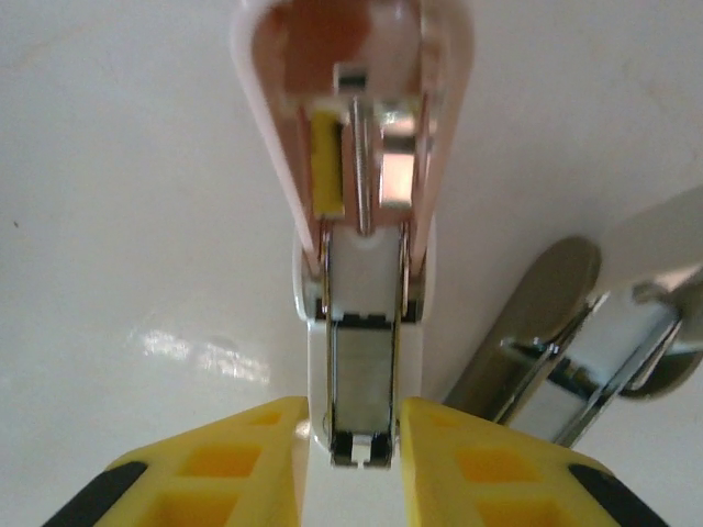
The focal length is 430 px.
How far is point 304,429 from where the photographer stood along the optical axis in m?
0.086

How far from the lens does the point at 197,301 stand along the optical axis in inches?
4.35

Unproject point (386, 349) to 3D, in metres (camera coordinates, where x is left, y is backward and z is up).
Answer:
(-0.008, -0.091, -0.018)

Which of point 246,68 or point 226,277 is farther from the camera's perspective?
point 226,277

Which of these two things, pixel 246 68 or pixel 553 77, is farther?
pixel 553 77

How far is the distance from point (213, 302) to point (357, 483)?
63 millimetres

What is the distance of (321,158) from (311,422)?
0.060m

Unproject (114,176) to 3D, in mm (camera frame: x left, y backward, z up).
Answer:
(58, -106, 22)

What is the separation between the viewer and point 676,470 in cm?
11.0

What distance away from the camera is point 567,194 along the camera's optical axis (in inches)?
3.92

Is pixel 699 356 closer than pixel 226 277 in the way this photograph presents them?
Yes

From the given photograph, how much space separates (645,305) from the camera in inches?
3.20

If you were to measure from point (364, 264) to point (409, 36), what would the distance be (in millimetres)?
41

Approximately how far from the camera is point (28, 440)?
12.2cm

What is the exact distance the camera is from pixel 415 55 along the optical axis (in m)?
0.061

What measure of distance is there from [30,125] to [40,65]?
0.015 meters

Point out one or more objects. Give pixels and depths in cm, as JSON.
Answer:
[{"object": "stapler", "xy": [357, 165], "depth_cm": 7.4}]

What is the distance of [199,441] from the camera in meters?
0.071
